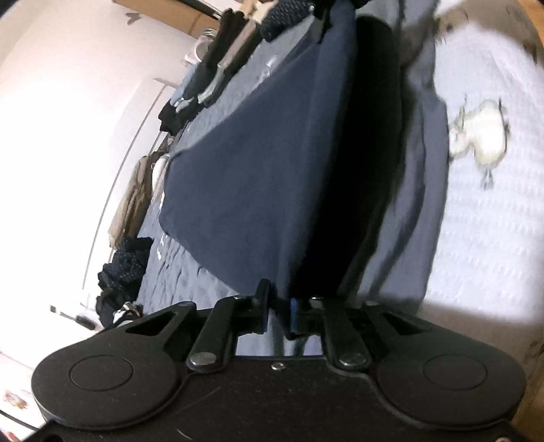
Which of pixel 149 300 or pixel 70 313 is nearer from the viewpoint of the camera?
pixel 149 300

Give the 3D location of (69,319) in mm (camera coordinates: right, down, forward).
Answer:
(-1694, 758, 1430)

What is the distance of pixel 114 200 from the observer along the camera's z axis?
1.525 metres

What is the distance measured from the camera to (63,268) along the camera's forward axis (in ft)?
4.527

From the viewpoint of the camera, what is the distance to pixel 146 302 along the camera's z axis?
495 mm

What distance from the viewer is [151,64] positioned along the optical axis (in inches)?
60.01

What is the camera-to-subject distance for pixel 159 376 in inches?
1.95

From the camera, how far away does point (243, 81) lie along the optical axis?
488 millimetres

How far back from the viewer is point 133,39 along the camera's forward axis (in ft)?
4.585

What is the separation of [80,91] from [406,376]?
7.338ft

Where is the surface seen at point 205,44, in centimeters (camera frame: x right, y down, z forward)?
(-54.4, -132.8, 147.5)

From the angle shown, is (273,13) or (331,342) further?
(273,13)

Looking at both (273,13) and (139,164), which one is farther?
(139,164)

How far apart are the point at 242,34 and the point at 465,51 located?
0.747 m

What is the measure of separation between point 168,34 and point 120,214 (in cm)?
153.0

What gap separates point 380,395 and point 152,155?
69.62 inches

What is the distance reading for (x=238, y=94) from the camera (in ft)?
1.519
